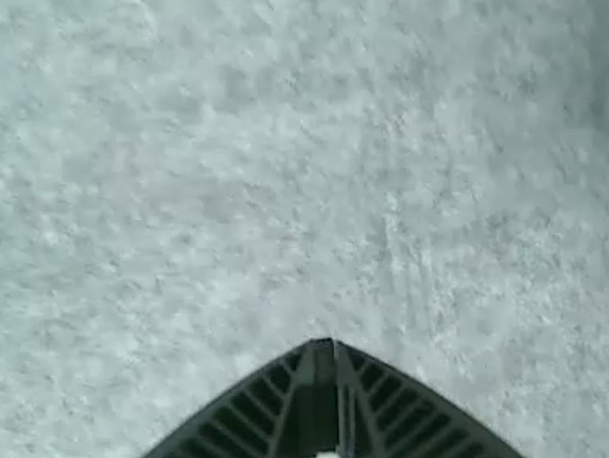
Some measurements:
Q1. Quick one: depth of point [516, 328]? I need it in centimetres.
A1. It's about 25.5 cm away.

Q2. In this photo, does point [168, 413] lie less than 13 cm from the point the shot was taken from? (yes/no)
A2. no

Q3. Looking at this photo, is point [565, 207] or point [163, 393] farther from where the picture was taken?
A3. My answer is point [163, 393].

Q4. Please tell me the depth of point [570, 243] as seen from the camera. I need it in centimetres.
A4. 25.0 cm or so.

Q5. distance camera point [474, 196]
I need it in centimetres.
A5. Depth: 25.9 cm.

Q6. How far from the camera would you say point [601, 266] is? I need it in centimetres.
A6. Its depth is about 24.7 cm.

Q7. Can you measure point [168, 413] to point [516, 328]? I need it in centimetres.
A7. The distance is about 13.9 cm.

